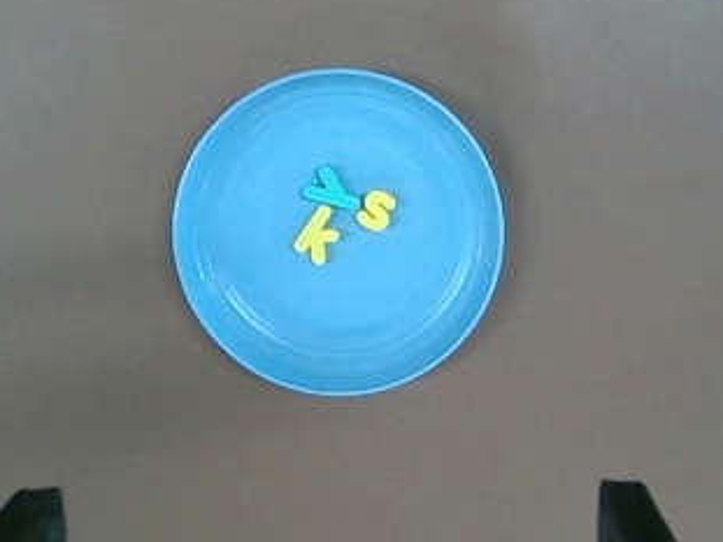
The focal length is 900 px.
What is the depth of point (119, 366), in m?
0.571
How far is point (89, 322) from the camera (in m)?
0.569
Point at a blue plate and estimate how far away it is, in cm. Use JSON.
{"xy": [356, 312], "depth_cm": 56.0}
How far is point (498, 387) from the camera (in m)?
0.570
